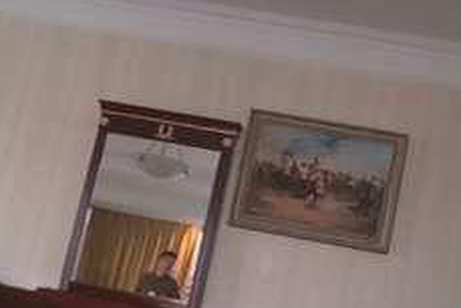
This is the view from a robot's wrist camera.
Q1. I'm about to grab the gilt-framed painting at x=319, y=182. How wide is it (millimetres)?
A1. My estimate is 798mm.

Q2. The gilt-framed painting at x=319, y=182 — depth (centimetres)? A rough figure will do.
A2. Somewhere near 391cm.

